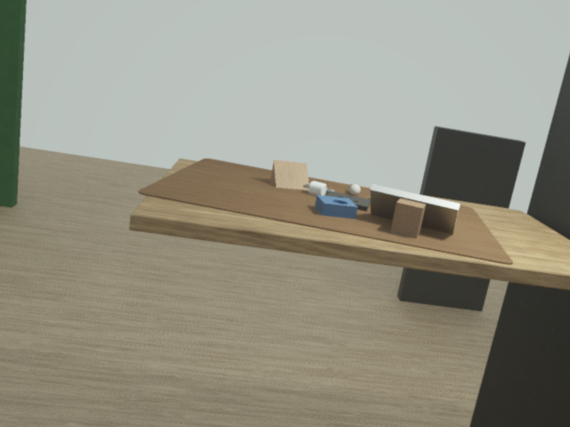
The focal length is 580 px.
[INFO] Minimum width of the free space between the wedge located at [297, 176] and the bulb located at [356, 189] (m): 0.092
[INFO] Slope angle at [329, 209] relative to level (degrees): 90
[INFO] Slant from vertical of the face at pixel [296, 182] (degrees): 40
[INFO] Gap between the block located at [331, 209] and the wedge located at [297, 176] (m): 0.141
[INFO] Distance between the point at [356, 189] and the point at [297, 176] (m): 0.134
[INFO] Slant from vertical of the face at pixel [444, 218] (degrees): 44
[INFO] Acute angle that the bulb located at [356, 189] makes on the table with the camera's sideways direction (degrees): 83
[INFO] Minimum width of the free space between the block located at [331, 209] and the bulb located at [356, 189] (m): 0.150
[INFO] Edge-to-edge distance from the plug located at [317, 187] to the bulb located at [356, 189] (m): 0.073
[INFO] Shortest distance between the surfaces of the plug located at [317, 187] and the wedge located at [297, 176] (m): 0.016
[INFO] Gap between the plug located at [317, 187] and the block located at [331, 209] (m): 0.089
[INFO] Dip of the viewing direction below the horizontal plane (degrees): 15
